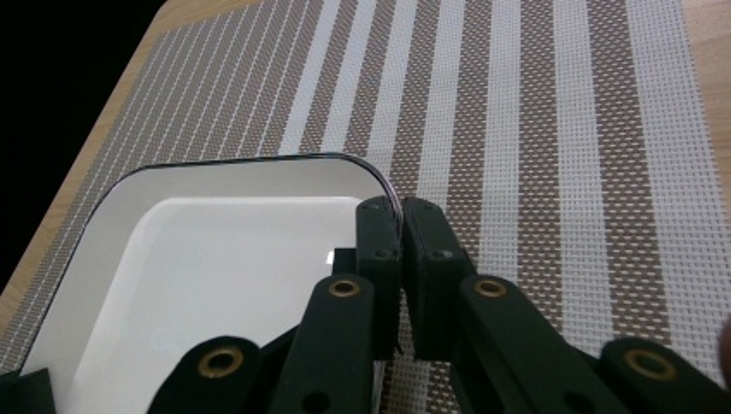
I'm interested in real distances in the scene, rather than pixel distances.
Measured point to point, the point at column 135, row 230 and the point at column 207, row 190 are 45 mm apart.
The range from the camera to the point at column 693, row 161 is 101 mm.
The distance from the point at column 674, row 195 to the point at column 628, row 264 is 23 mm.
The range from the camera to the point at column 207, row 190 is 169 mm.
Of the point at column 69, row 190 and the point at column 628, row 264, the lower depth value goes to the point at column 628, row 264.
